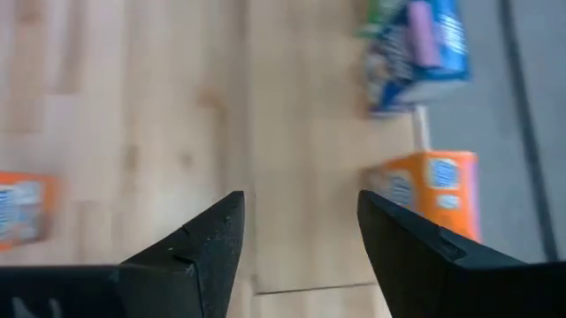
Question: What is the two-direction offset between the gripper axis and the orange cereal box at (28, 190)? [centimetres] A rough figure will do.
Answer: left by 27 centimetres and down by 8 centimetres

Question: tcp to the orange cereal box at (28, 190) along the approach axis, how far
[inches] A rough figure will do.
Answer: 6 inches

